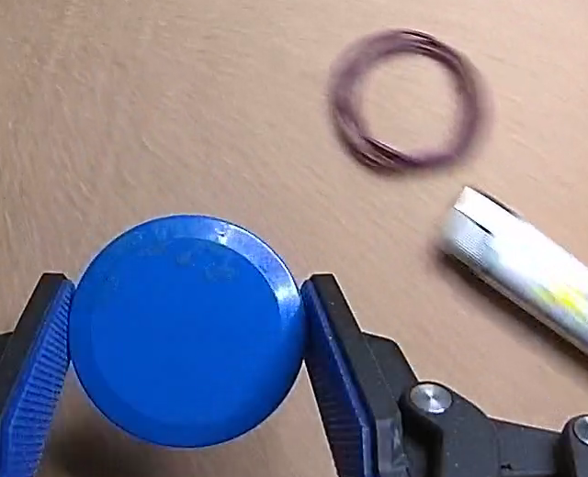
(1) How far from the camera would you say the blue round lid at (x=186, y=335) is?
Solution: Roughly 11.0 centimeters
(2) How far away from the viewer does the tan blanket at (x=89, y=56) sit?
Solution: Roughly 18.9 centimeters
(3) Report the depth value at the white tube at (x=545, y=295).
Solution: Roughly 16.3 centimeters
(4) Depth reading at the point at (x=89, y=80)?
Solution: Roughly 18.7 centimeters
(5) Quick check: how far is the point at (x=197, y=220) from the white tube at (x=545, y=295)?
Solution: Roughly 11.1 centimeters
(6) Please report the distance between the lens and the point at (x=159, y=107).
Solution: Roughly 18.5 centimeters
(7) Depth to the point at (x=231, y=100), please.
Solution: Roughly 18.6 centimeters
